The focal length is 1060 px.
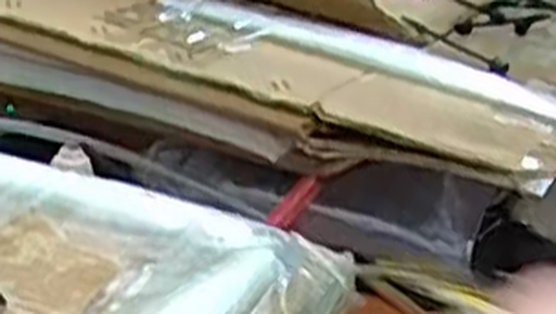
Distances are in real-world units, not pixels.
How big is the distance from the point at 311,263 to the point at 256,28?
40.5 cm

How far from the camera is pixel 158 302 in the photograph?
0.364 meters

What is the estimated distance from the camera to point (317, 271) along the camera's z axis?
0.421 m

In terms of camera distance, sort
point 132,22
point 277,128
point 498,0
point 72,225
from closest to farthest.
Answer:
point 72,225, point 277,128, point 132,22, point 498,0

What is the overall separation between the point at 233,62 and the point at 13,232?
1.125 feet

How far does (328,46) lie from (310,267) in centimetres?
38.6

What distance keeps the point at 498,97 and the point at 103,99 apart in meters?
0.299

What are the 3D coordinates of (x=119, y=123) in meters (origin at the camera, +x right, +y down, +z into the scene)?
(-0.124, -0.027, 0.833)

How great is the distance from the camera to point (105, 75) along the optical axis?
78.8cm

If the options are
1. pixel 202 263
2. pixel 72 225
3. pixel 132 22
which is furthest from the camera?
pixel 132 22

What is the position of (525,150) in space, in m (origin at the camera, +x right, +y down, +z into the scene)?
(0.154, -0.004, 0.666)

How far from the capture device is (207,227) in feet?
1.405

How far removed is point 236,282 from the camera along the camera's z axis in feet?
1.243

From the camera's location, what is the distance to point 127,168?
0.789 meters

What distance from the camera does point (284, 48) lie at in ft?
2.576

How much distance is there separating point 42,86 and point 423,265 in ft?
1.133

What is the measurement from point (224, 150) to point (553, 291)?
23.79 inches

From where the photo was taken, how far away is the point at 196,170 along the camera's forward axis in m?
0.784

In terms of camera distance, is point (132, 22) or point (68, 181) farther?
point (132, 22)

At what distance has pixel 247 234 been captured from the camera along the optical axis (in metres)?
0.419

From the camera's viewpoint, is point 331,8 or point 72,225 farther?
point 331,8

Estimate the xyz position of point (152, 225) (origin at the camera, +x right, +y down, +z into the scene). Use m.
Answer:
(-0.052, 0.028, 0.435)

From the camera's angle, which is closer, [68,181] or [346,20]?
[68,181]
